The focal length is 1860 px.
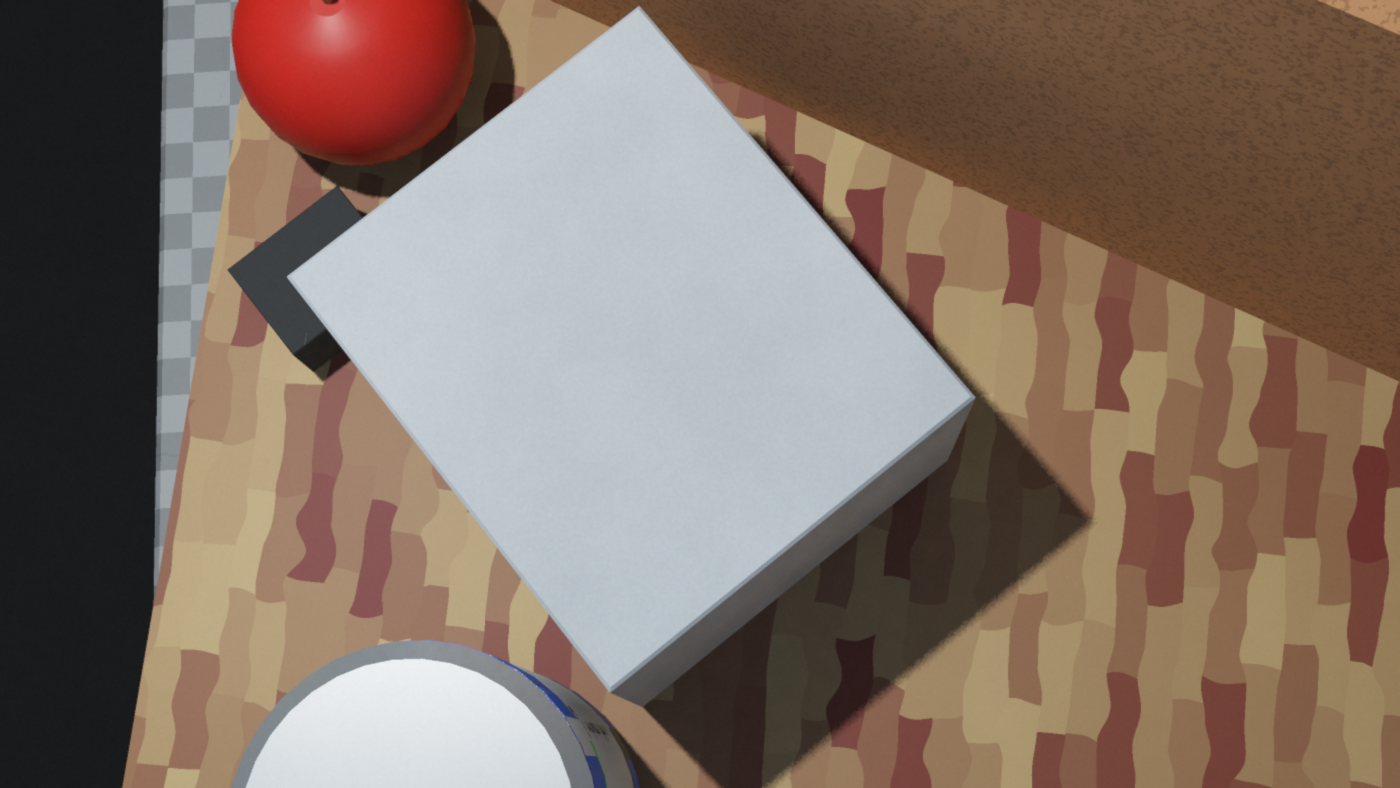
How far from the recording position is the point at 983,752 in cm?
46.4

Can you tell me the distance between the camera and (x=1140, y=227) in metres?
0.461

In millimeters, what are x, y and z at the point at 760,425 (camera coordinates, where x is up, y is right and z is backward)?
(-7, 13, -400)

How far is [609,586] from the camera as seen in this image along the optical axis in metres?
0.395

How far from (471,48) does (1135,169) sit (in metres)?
0.171

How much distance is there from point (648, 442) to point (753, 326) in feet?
0.112

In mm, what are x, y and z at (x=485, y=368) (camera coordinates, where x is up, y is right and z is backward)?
(6, -47, -406)

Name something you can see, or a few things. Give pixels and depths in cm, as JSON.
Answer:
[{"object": "box", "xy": [637, 357], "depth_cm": 40.5}]

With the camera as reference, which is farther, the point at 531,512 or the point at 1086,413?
the point at 1086,413

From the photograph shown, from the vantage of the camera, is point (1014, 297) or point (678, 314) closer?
point (678, 314)

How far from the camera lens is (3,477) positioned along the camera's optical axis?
48.05 inches

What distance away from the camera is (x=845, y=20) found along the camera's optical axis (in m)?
0.427

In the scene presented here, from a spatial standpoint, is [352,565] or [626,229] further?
[352,565]

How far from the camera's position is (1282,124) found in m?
0.371

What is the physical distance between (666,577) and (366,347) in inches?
3.30

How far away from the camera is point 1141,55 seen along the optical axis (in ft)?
1.221

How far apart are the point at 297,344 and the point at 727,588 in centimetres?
14.5

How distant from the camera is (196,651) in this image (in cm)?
48.0
